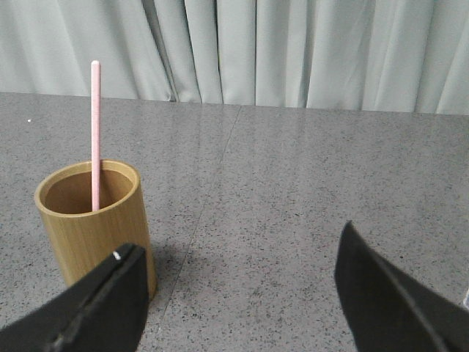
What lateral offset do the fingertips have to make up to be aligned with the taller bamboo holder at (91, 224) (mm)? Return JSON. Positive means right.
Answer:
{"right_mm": -110}
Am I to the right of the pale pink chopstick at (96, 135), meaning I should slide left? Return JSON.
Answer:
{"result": true}
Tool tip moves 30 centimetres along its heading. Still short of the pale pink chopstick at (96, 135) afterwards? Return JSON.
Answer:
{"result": false}
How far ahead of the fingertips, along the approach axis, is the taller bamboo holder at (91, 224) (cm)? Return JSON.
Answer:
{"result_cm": 14.3}
